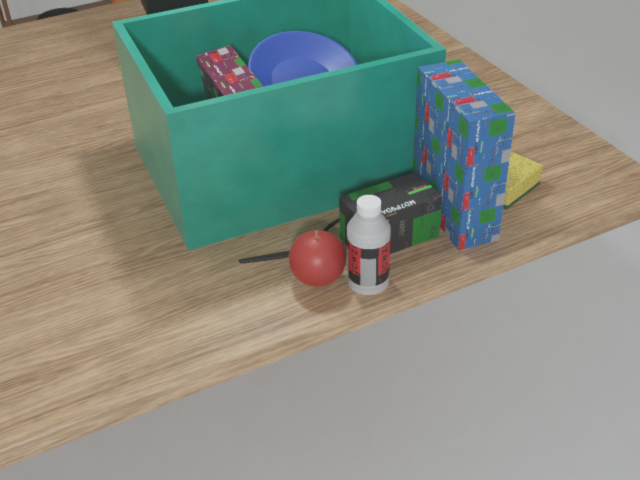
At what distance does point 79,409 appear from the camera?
995 millimetres

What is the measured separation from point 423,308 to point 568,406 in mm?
407

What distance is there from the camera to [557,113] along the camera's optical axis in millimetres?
1476

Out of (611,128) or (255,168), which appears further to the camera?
(611,128)

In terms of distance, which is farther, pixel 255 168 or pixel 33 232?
pixel 33 232

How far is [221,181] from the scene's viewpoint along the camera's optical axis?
1169 millimetres

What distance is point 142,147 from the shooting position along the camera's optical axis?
4.450 ft

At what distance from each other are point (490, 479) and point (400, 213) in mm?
736

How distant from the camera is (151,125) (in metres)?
1.210

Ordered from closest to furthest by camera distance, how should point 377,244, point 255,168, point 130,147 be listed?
1. point 377,244
2. point 255,168
3. point 130,147

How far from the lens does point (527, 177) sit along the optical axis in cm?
127.2

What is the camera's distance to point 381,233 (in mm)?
1078

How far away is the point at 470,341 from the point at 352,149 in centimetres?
85.1

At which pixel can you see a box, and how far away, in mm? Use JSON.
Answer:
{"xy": [402, 210], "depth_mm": 1158}

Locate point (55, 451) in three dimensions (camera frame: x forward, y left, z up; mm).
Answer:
(1737, 532, -425)

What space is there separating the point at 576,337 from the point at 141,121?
1.140 m

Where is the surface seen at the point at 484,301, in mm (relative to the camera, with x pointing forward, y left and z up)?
(2045, -389, -146)

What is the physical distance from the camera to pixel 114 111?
4.991ft
